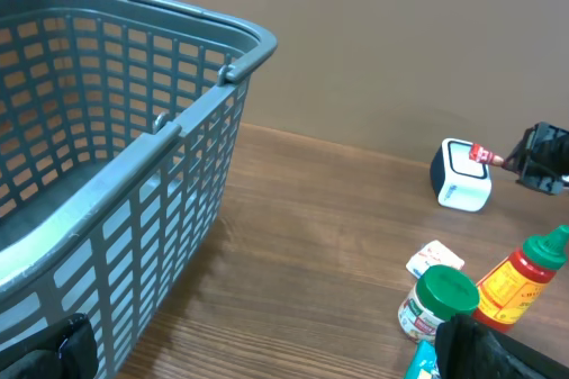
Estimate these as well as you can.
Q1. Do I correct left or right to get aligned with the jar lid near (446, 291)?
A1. right

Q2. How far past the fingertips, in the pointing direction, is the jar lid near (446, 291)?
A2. 26.0 centimetres

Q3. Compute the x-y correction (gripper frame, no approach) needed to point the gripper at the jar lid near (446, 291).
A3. right by 20.1 centimetres, down by 20.2 centimetres

